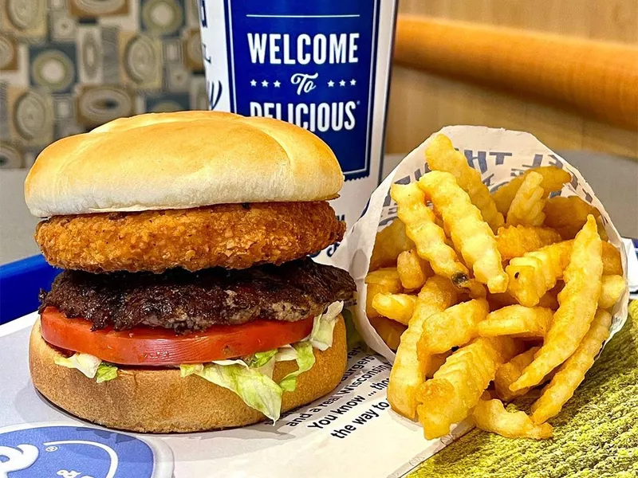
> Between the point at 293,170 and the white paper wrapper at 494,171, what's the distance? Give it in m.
approximately 0.104 meters
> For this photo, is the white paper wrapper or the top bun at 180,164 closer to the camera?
the top bun
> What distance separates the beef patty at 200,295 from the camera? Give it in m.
approximately 0.369 meters
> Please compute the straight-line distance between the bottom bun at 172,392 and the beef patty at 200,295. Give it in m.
approximately 0.034 meters
